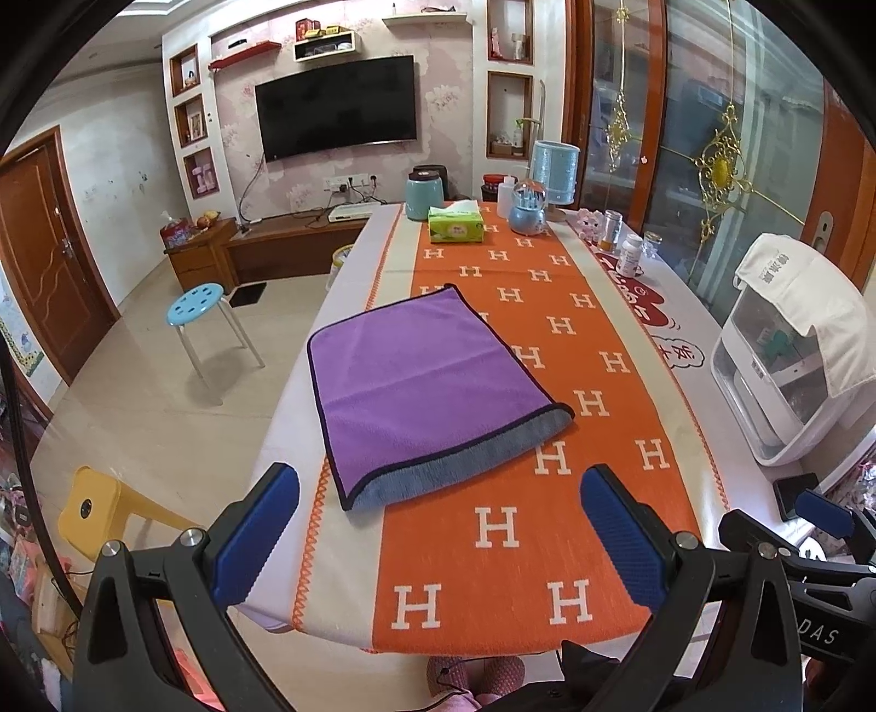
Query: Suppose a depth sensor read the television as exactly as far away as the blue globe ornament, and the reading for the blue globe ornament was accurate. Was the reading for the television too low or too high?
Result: too low
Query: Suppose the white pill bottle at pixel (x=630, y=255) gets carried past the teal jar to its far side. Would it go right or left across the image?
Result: left
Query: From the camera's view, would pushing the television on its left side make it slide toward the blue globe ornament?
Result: yes
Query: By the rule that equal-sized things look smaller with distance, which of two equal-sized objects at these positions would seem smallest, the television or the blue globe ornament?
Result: the television
